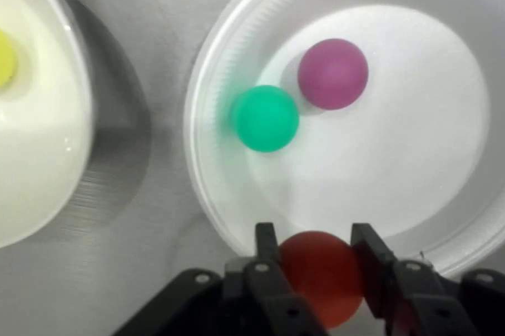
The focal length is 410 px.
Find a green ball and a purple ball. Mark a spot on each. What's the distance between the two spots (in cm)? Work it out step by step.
Green ball: at (265, 110), depth ≈ 24.1 cm
Purple ball: at (334, 63), depth ≈ 21.9 cm
Difference in the image plane ≈ 4.1 cm
Depth difference = 24.1 - 21.9 = 2.2 cm
Straight-line distance = √(difference in the image plane² + depth difference²) = √(4.1² + 2.2²) = 4.7 cm
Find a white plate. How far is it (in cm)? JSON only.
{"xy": [427, 163], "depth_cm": 28.1}
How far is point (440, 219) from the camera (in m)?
0.29
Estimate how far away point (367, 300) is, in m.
0.15
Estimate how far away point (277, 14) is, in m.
0.24
